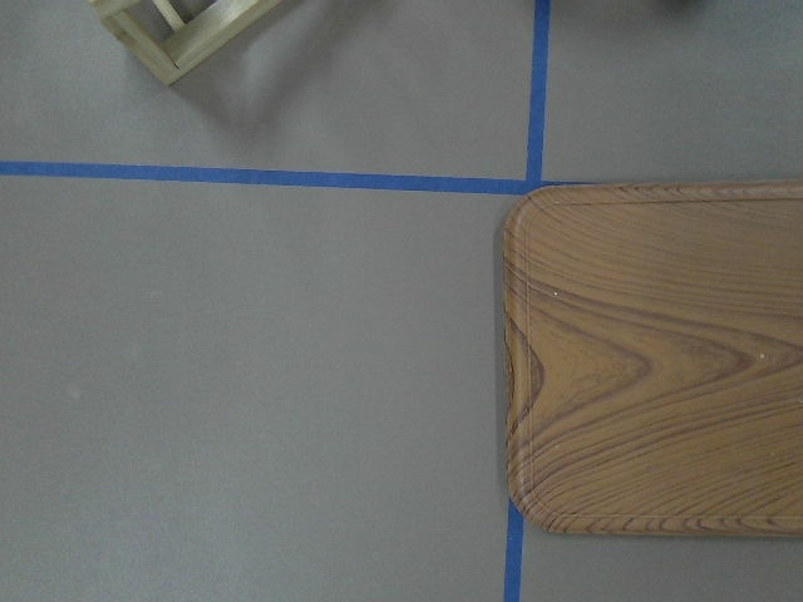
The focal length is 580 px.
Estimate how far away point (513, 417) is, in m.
0.363
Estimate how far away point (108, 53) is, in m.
0.413
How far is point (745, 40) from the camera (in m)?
0.376
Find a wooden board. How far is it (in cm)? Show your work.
Position in the image: (654, 297)
Edges: (653, 184), (653, 532)
Apparent size = 532 - 184 = 348 px
Real size: about 21.2 cm
Distance from the camera = focal length * real size / apparent size = 580 * 21.2 / 348 = 35.3 cm
